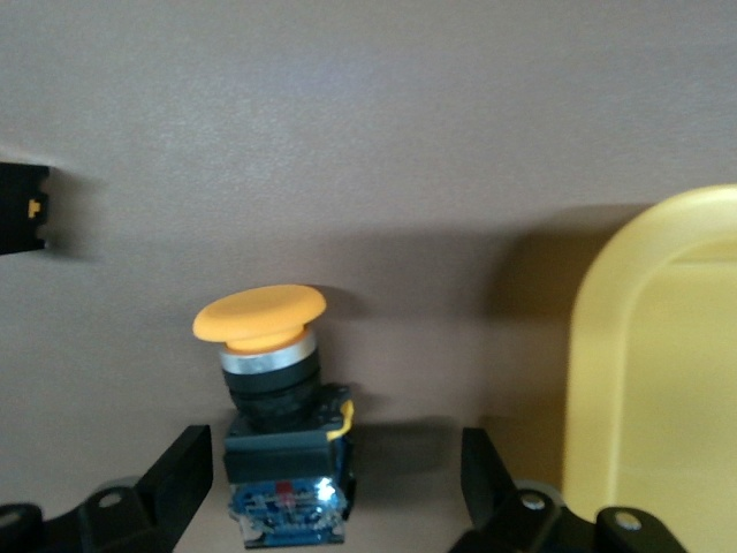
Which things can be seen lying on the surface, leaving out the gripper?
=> A push-button switch, a yellow tray, a black part
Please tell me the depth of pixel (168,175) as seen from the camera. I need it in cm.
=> About 14.7 centimetres.
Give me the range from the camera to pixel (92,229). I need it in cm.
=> It's roughly 15.2 centimetres from the lens.
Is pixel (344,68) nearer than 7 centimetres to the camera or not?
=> No
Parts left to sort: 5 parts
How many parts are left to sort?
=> There are 5 parts left to sort.
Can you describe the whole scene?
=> A push-button switch with an orange mushroom-shaped top and a blue lower body lies on a plain grey surface between two black gripper fingers. Part of a yellow tray shows at the right, casting a shadow, and a small black part pokes in at the left edge.
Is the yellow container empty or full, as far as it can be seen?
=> The part of it in view looks empty.
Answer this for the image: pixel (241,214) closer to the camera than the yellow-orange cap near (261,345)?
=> No
